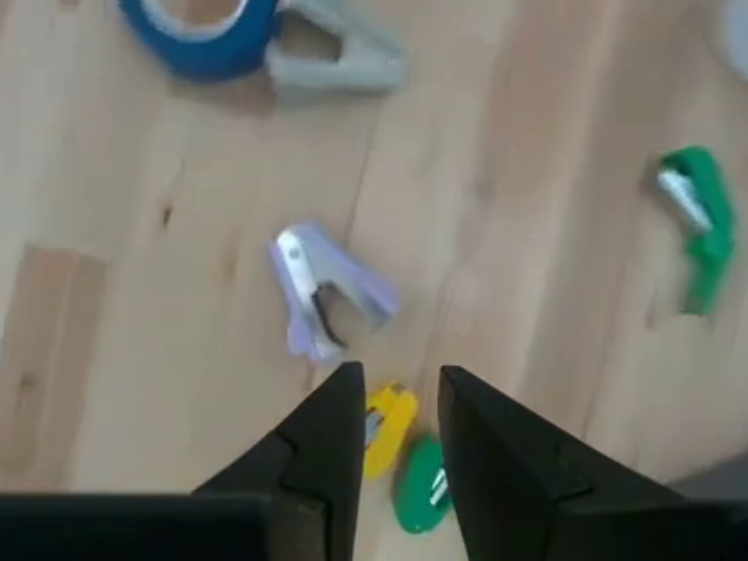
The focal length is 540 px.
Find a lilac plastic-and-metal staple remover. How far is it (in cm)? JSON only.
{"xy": [314, 266], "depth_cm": 22.7}
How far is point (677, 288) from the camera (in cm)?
23.8
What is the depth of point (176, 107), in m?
0.23
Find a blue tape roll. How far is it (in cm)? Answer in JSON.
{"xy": [211, 54], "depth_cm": 21.1}
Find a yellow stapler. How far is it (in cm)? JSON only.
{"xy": [393, 401], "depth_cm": 22.3}
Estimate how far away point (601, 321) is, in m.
0.24
